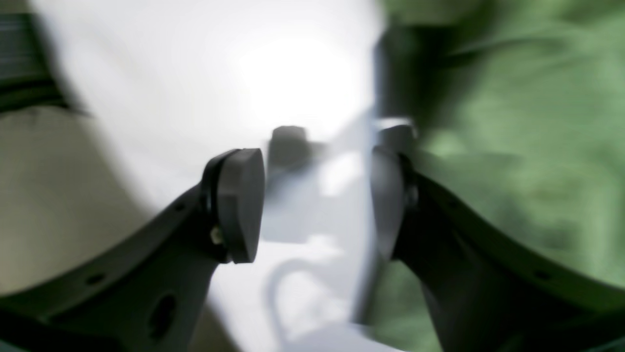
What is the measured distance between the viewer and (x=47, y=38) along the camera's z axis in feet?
0.426

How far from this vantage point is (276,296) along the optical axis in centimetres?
18.1

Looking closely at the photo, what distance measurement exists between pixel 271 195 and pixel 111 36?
0.357ft

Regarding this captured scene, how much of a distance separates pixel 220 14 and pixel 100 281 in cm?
11.4

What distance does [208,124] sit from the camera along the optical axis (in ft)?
0.455

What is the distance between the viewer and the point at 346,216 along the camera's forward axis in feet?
0.505

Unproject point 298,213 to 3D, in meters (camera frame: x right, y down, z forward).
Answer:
(-0.009, 0.022, 0.156)

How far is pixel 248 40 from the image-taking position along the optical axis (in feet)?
0.400

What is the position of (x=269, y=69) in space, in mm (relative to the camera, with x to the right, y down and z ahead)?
(-21, -50, 126)

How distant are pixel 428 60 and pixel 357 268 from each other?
0.394 ft

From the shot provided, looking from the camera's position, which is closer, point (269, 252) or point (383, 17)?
point (383, 17)

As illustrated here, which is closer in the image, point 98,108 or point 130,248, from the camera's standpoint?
point 130,248

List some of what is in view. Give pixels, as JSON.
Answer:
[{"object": "T-shirt", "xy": [513, 122]}]

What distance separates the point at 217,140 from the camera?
0.464 feet

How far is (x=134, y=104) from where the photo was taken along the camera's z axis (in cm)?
13.7

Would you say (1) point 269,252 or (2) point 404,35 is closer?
(2) point 404,35

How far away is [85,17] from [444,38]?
0.164 meters

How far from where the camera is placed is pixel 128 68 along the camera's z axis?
0.429ft
